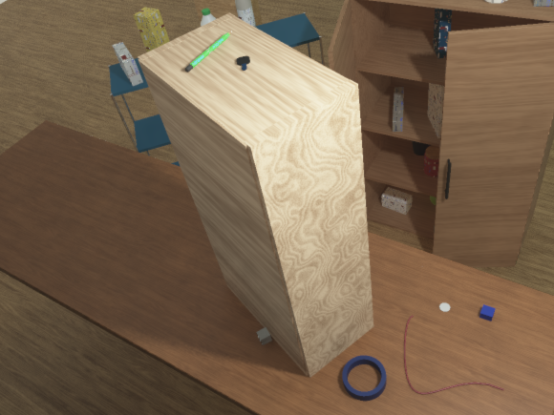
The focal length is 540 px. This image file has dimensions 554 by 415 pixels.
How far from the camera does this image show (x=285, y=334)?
1.178 m

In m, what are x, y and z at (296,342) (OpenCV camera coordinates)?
(0.041, 0.284, 1.131)

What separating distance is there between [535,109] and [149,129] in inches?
58.17

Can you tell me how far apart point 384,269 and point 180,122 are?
2.299 feet

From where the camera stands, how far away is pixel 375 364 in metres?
1.198

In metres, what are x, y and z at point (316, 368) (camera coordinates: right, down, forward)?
(0.090, 0.365, 1.218)

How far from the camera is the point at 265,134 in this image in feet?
2.466

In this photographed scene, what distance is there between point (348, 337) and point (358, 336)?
43 mm

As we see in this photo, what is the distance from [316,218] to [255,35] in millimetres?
337

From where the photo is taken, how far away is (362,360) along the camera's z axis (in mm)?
1208

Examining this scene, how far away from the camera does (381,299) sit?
1.334m

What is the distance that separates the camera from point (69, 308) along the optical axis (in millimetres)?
1495

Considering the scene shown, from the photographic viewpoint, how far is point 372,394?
114.7 cm

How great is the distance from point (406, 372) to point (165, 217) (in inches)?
33.48

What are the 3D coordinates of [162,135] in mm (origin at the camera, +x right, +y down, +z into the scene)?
(-468, -294, 2244)

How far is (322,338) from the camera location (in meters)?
1.157

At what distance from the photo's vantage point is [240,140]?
753 mm
